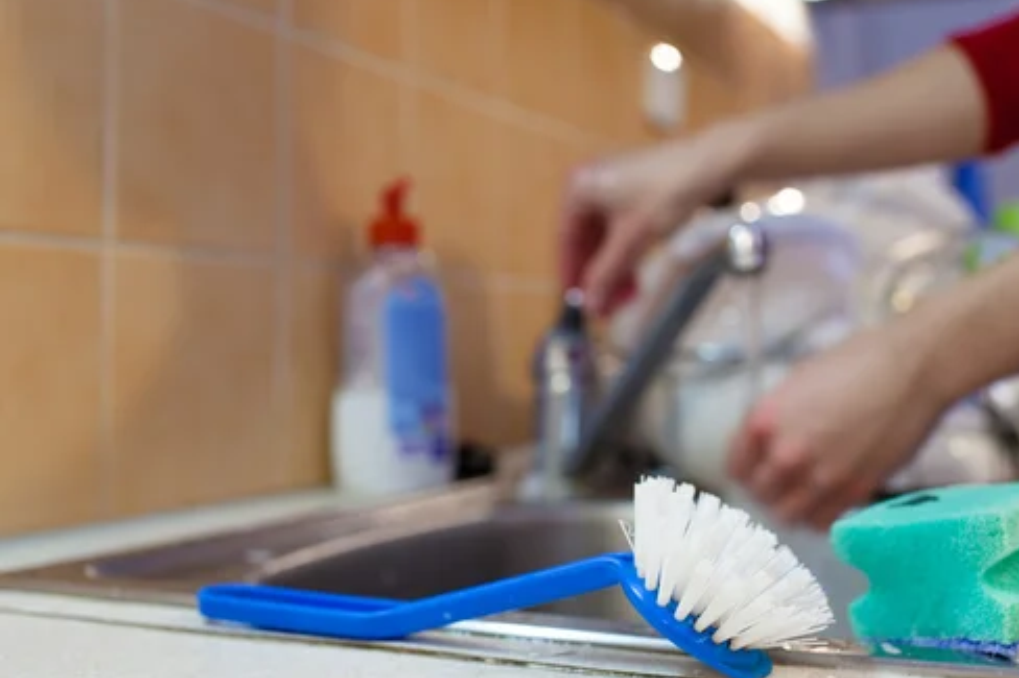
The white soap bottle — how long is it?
0.198 meters.
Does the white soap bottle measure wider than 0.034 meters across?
Yes.
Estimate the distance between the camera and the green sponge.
0.757 meters.
